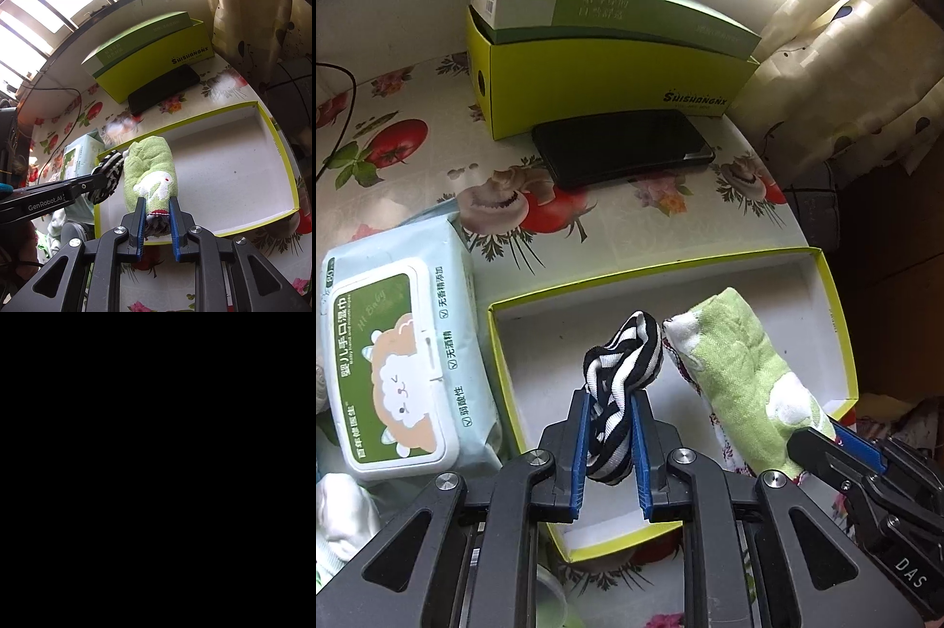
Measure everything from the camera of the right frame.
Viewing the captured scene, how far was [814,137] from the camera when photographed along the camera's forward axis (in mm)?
308

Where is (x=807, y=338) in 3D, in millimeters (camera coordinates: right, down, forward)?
(171, 22, 247)

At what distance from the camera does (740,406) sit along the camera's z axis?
0.414 ft

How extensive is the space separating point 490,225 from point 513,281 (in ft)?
0.156

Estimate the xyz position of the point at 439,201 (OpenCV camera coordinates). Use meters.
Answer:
(-0.141, -0.087, 0.179)

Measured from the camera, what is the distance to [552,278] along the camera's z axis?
192 mm

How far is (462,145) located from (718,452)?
32.1cm

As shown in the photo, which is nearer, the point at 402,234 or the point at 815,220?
the point at 402,234

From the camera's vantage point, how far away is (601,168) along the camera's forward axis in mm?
216

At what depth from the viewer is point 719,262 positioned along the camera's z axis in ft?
0.659

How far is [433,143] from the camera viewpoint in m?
0.187

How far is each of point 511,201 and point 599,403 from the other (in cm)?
16.5

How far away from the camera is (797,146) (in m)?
0.335

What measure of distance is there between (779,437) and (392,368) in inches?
6.99

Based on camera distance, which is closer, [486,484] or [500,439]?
[486,484]

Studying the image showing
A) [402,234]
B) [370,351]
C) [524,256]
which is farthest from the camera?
[524,256]

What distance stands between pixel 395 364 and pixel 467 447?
0.153 feet

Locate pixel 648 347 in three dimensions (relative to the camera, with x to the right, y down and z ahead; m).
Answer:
(0.008, 0.014, 0.125)

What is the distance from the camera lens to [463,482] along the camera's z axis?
0.062 meters

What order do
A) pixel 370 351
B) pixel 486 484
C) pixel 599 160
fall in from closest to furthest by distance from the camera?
pixel 486 484 → pixel 370 351 → pixel 599 160

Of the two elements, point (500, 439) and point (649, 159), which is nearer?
point (500, 439)

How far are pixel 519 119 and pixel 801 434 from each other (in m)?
0.290

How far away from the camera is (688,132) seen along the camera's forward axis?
259 millimetres
